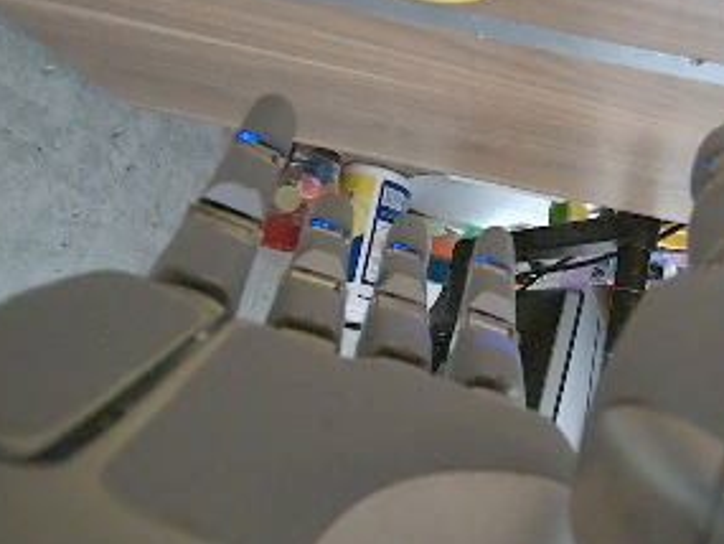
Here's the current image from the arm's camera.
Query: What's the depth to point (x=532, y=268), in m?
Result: roughly 0.67 meters
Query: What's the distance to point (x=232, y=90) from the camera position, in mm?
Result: roughly 480 millimeters
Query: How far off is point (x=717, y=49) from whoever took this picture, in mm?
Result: roughly 235 millimeters
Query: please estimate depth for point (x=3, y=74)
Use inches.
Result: roughly 19 inches
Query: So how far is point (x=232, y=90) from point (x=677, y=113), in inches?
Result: roughly 13 inches
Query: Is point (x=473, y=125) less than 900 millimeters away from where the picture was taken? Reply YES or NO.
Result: YES
